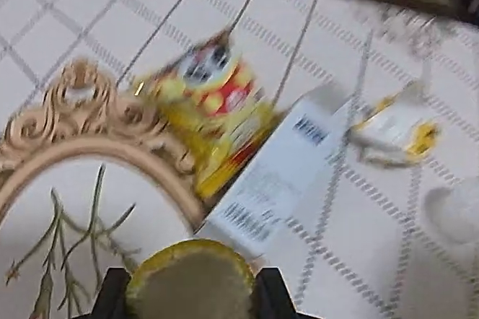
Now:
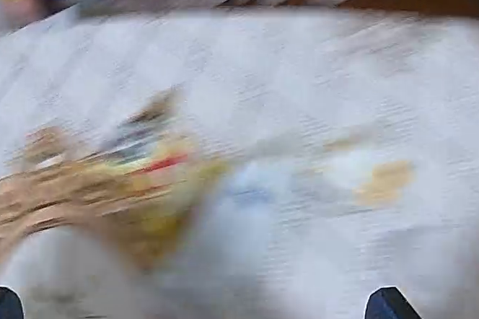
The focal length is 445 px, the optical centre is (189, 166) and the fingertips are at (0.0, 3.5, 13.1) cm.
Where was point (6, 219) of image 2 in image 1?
[31, 146]
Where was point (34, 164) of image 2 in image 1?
[65, 95]
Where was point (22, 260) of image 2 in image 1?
[46, 189]
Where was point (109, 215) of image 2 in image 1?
[151, 147]
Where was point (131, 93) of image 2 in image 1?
[169, 39]
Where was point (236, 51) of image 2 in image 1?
[272, 18]
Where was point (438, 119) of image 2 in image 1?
[461, 100]
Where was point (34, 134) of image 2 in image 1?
[66, 65]
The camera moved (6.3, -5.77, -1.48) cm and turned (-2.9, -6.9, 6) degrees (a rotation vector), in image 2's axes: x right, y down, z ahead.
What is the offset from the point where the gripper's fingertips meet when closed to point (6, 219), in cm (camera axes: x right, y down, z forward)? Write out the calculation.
Same point in image 1: (31, 146)
Lens distortion: large, but it has little effect on this depth
Corrected for the turn = (31, 146) rotated by (2.9, 6.9, -6) degrees = (86, 138)
Disparity in y = 138 - 219 = -81 px
Pixels from centre = 138 - 166 = -28 px
Depth = (focal length * move down - pixels from centre * move ahead) / disparity = (445 * (-5.77) - (-28) * (-1.48)) / (-81) = (-2567.65 - 41.44) / (-81) = -2609.09 / (-81) = 32.2 cm
Right of the camera: about -14.2 cm
Down from the camera: about 4.1 cm
Offset = (right, down, depth) - fingertips = (-14.2, 4.1, 32.2) - (0.0, 3.5, 13.1) = (-14.2, 0.6, 19.1) cm
Between the fingers? no
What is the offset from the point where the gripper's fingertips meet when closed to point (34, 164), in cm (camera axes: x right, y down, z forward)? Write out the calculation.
Same point in image 1: (65, 95)
Lens distortion: small
Corrected for the turn = (65, 95) rotated by (2.9, 6.9, -6) degrees = (113, 84)
Disparity in y = 84 - 164 = -80 px
Pixels from centre = 84 - 166 = -82 px
Depth = (focal length * move down - pixels from centre * move ahead) / disparity = (445 * (-5.77) - (-82) * (-1.48)) / (-80) = (-2567.65 - 121.36) / (-80) = -2689.01 / (-80) = 33.6 cm
Right of the camera: about -12.2 cm
Down from the camera: about -0.1 cm
Offset = (right, down, depth) - fingertips = (-12.2, -0.1, 33.6) - (0.0, 3.5, 13.1) = (-12.2, -3.6, 20.5) cm
Between the fingers? no
